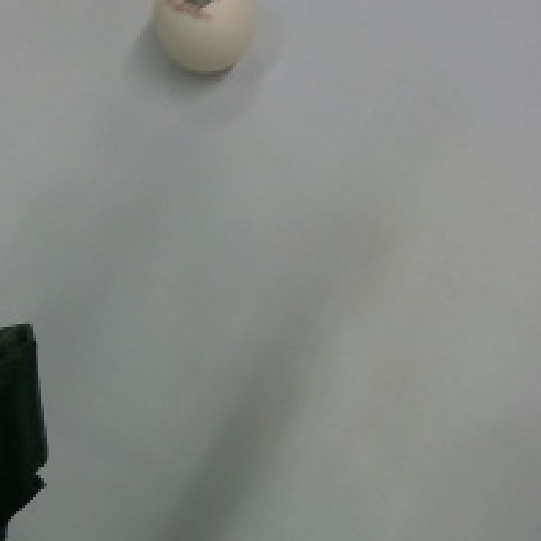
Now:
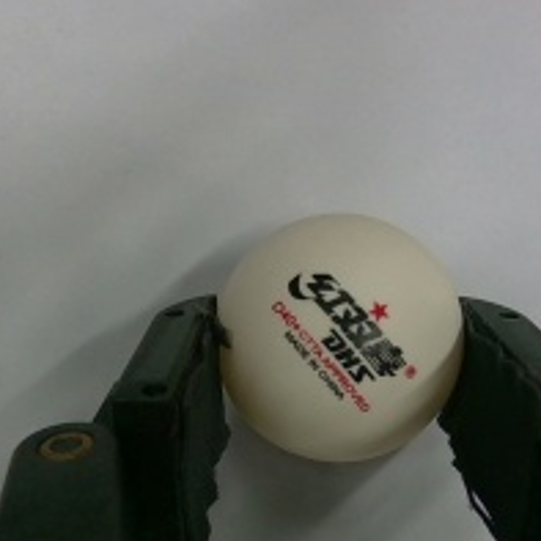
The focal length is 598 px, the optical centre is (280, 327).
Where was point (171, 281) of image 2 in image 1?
[152, 36]
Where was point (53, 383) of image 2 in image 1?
[118, 91]
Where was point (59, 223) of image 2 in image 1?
[94, 29]
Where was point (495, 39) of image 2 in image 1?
out of view
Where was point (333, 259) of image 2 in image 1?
out of view
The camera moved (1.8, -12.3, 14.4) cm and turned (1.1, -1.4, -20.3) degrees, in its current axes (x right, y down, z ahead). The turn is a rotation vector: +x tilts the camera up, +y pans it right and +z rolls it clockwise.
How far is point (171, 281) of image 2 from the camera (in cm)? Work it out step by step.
Same point in image 1: (152, 36)
Lens distortion: small
Corrected for the turn = (152, 36) rotated by (-1.1, 1.4, 20.3) degrees = (273, 27)
Parallax in y = 27 − 281 = -254 px
Pixels from centre = 27 − 327 = -300 px
Depth = (focal length × move down − pixels from centre × move ahead) ÷ parallax = (598 × (-12.3) − (-300) × 14.4) ÷ (-254) = (-7355.4 − (-4320)) ÷ (-254) = -3035.4 ÷ (-254) = 12.0 cm
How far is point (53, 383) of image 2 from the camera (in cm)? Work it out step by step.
Same point in image 1: (118, 91)
Lens distortion: small
Corrected for the turn = (118, 91) rotated by (-1.1, 1.4, 20.3) degrees = (223, 67)
Parallax in y = 67 − 383 = -316 px
Pixels from centre = 67 − 327 = -260 px
Depth = (focal length × move down − pixels from centre × move ahead) ÷ parallax = (598 × (-12.3) − (-260) × 14.4) ÷ (-316) = (-7355.4 − (-3744)) ÷ (-316) = -3611.4 ÷ (-316) = 11.4 cm
